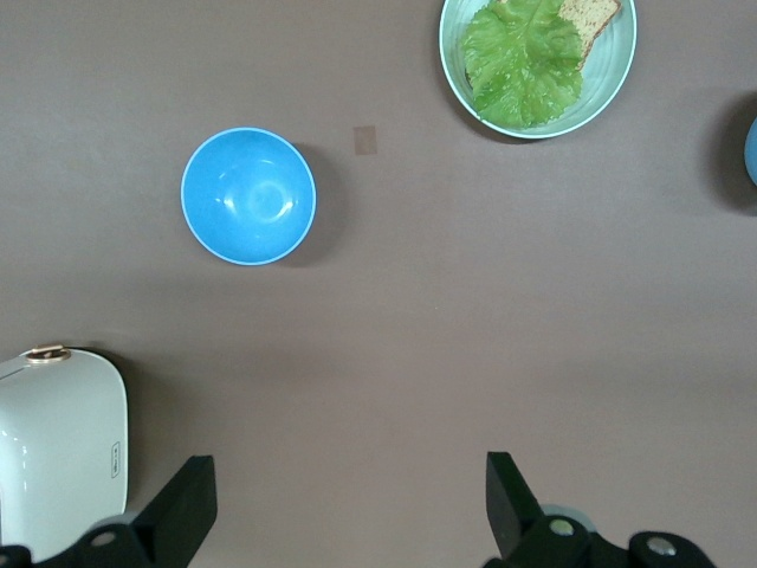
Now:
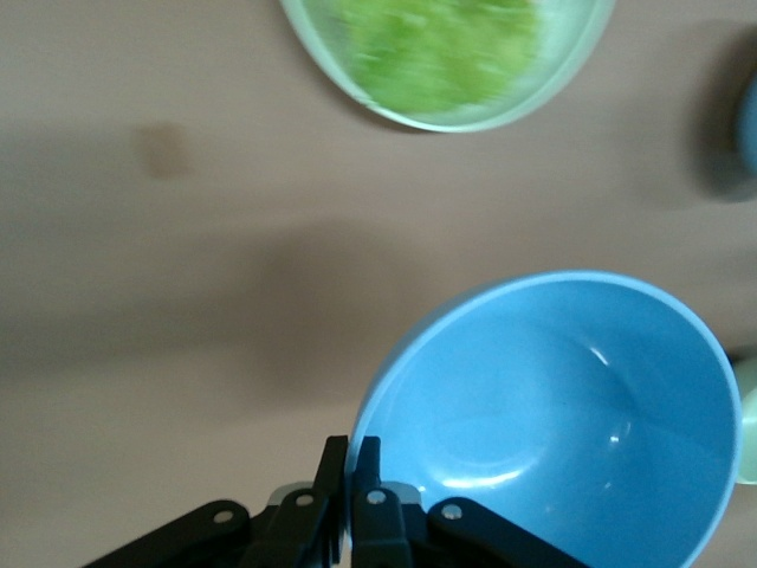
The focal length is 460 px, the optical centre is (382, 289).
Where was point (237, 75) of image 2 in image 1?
[409, 103]
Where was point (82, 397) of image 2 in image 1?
[289, 276]
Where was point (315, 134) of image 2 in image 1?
[446, 138]
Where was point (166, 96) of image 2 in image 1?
[372, 112]
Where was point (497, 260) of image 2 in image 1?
[557, 232]
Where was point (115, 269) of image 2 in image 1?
[326, 201]
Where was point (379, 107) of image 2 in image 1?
[486, 121]
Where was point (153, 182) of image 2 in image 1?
[355, 156]
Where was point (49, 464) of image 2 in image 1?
[261, 317]
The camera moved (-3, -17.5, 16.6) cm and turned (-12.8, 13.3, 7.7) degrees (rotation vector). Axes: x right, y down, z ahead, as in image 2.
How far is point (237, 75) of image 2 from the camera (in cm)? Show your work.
Match in image 1: (409, 103)
Lens distortion: small
With the camera's turn undone = (409, 103) rotated by (12.8, -13.3, -7.7) degrees = (261, -31)
Disparity in y = -31 − 75 = -106 px
Pixels from centre = -31 − 289 = -320 px
Depth = (focal length × move down − pixels from centre × move ahead) / disparity = (460 × (-17.5) − (-320) × 16.6) / (-106) = (-8050 − (-5312)) / (-106) = -2738 / (-106) = 25.8 cm
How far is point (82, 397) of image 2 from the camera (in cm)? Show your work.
Match in image 1: (289, 276)
Lens distortion: small
With the camera's turn undone = (289, 276) rotated by (12.8, -13.3, -7.7) degrees = (157, 187)
Disparity in y = 187 − 397 = -210 px
Pixels from centre = 187 − 289 = -102 px
Depth = (focal length × move down − pixels from centre × move ahead) / disparity = (460 × (-17.5) − (-102) × 16.6) / (-210) = (-8050 − (-1693.2)) / (-210) = -6356.8 / (-210) = 30.3 cm
